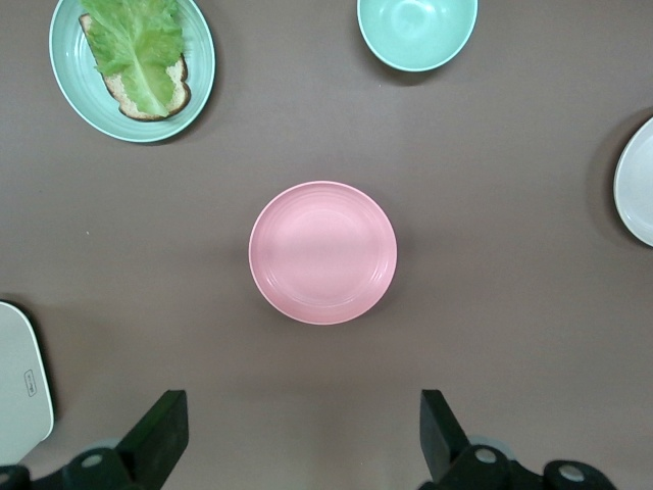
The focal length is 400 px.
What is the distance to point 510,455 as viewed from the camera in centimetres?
61.8

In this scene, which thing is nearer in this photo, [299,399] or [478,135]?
[478,135]

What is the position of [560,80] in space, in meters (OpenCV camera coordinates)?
(0.297, -0.218, 0.504)

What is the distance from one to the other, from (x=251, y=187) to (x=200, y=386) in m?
0.313

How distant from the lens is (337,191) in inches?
20.70

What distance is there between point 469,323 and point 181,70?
1.701ft

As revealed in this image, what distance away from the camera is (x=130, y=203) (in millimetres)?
541

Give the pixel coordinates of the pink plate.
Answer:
[321,252]

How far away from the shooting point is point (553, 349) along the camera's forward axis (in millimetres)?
584

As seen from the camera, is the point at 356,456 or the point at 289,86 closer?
the point at 289,86

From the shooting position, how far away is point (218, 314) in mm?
576

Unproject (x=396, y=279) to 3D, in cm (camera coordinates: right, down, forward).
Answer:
(9.5, 4.2, 56.3)

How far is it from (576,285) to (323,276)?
0.363 m

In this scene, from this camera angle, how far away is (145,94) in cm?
46.4

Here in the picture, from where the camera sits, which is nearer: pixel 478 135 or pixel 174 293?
pixel 478 135

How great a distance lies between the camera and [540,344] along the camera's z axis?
582 mm

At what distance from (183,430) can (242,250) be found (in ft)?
1.380

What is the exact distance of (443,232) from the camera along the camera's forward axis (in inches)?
21.57
